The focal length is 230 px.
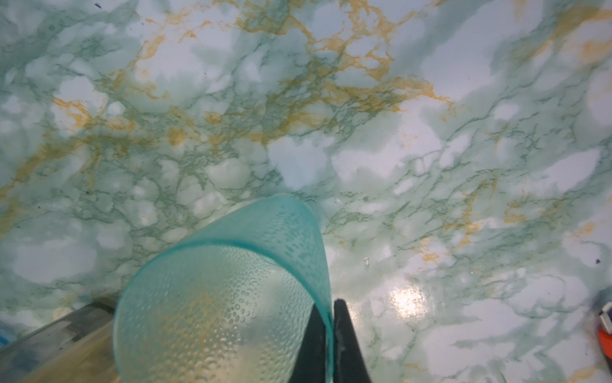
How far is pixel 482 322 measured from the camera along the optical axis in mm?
190

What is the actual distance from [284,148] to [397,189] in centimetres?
9.6

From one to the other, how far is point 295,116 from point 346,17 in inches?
3.07

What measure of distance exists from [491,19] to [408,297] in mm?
210

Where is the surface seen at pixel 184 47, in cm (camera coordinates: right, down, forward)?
(-9.5, -10.6, 18.7)

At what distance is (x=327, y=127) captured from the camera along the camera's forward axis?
0.595ft

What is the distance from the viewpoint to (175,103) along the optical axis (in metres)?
0.195

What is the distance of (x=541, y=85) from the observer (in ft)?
0.509

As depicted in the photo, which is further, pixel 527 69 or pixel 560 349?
pixel 560 349

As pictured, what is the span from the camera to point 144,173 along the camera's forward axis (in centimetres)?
20.9

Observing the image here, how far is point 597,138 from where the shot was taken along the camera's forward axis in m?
0.155

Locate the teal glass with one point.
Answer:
(218, 303)

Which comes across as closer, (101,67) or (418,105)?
(418,105)

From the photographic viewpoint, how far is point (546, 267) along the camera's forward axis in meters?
0.176

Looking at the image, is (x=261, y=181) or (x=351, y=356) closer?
(x=351, y=356)

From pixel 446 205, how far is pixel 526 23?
0.444 feet

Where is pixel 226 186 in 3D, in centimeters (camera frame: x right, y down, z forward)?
(-6.5, -0.5, 20.1)

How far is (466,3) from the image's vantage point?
0.153m
